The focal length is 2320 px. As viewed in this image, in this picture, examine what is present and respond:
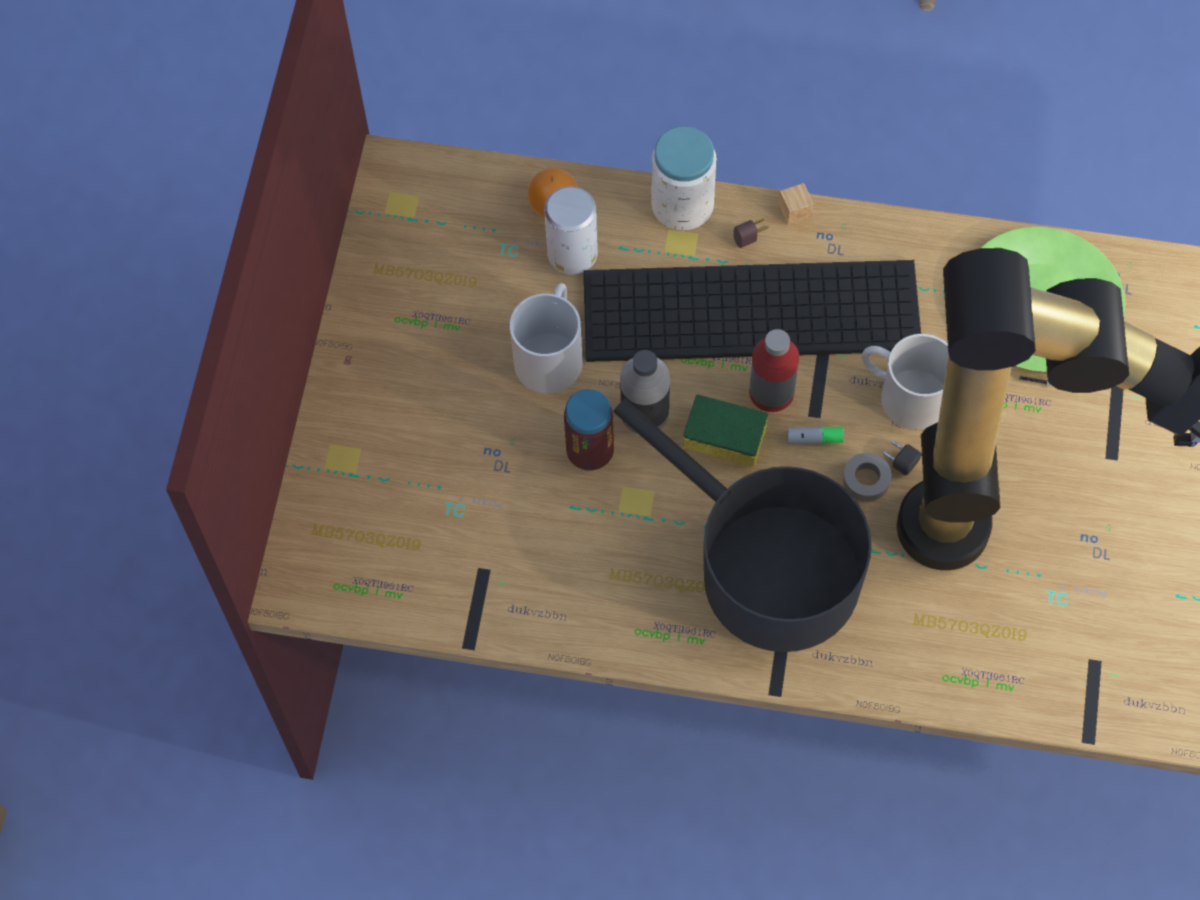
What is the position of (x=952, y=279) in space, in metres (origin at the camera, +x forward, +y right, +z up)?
(2.356, 0.358, 0.173)

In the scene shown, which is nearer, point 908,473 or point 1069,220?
point 908,473

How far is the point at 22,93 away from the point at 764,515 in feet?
5.672

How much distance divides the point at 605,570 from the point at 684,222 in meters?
0.493

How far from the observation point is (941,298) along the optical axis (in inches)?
119.16

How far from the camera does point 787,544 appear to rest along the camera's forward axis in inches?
113.45

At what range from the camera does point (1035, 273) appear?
3035 millimetres

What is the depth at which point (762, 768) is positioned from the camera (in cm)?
343.1

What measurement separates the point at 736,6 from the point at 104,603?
147.9 centimetres

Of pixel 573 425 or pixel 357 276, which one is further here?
pixel 357 276

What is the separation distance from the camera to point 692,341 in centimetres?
298.7

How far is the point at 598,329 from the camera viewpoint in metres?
2.997

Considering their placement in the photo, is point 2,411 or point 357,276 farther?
point 2,411

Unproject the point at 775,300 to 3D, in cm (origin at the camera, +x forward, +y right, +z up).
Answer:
(301.0, 22.8, 19.4)

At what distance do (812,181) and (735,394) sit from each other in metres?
0.969

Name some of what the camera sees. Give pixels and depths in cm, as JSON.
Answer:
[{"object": "plug", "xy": [747, 232], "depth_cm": 303.2}, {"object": "sponge", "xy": [725, 430], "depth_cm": 291.1}]

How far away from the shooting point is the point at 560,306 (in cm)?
293.6

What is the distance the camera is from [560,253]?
9.844 ft
